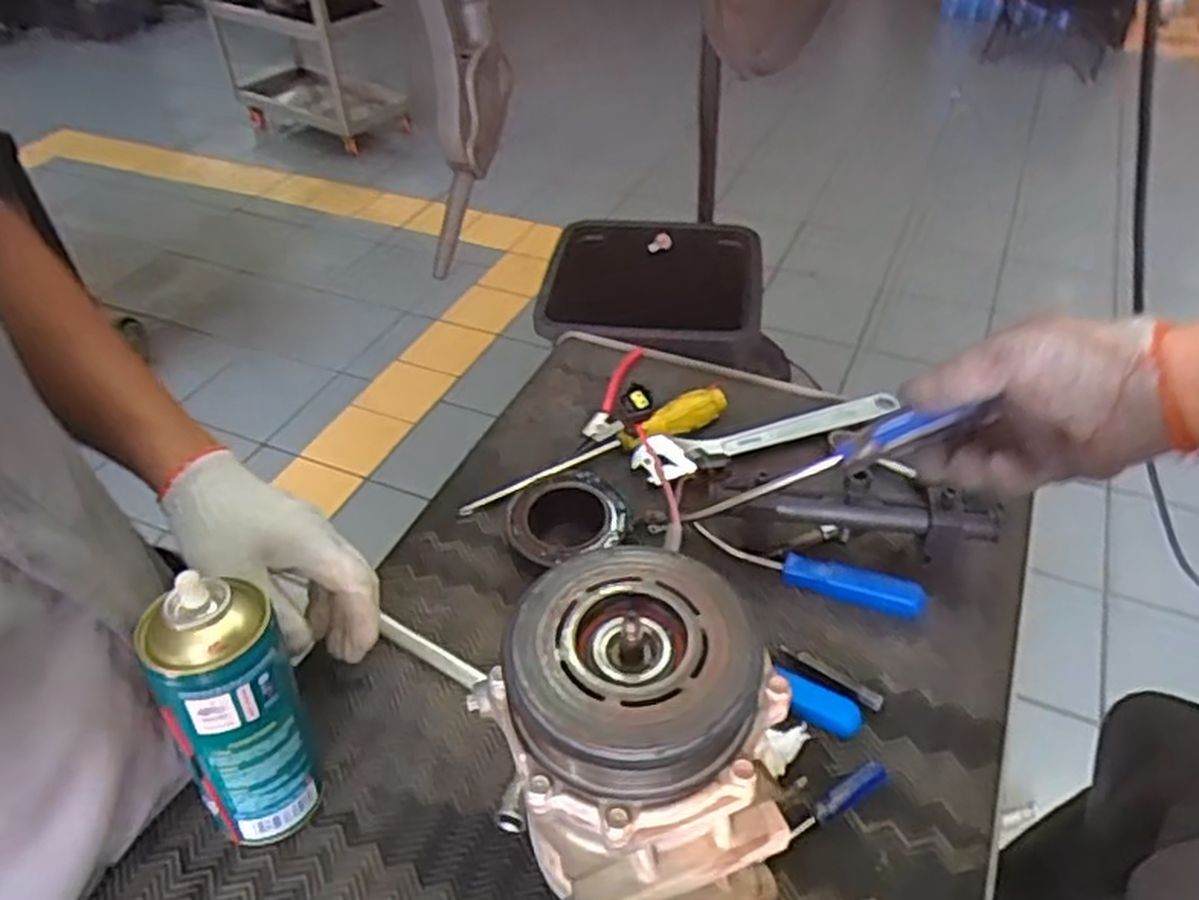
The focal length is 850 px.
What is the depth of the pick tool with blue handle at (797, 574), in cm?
63.8
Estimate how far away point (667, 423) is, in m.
0.72
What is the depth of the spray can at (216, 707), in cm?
45.5
